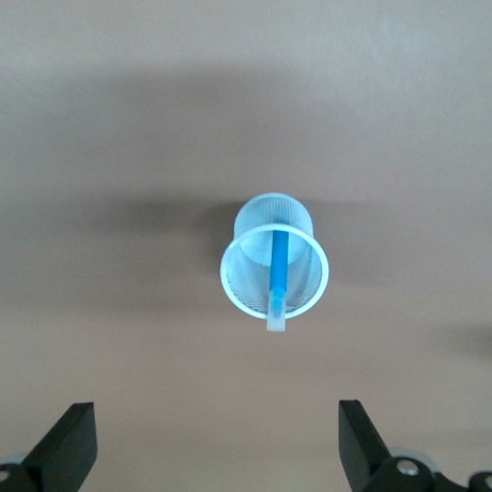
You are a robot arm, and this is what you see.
Relative to the end effector, the blue cup at pixel (275, 274) falls on the right.
In the eye-in-hand camera, the up/down gap between the gripper's aim and the blue cup at pixel (275, 274) is twenty-two millimetres up.
The approach depth from the fingertips to the blue cup at pixel (275, 274) is about two hundred eight millimetres.
